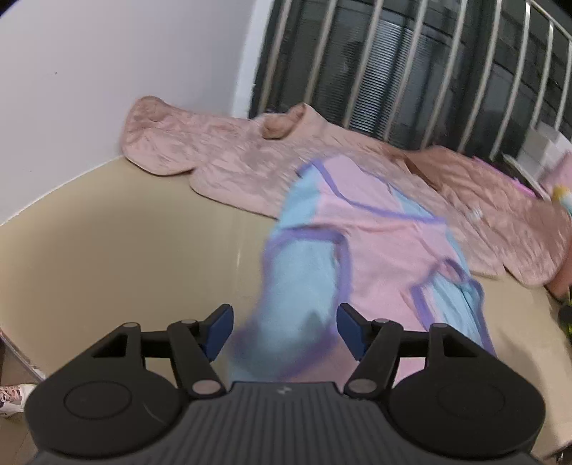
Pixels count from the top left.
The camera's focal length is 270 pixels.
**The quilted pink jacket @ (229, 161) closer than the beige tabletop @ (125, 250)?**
no

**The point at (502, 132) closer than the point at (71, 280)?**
no

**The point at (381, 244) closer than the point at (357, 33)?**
yes

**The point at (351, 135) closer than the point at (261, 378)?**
no

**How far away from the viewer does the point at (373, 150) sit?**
29.0 inches

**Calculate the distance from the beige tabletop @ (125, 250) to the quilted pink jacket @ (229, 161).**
9.0 inches

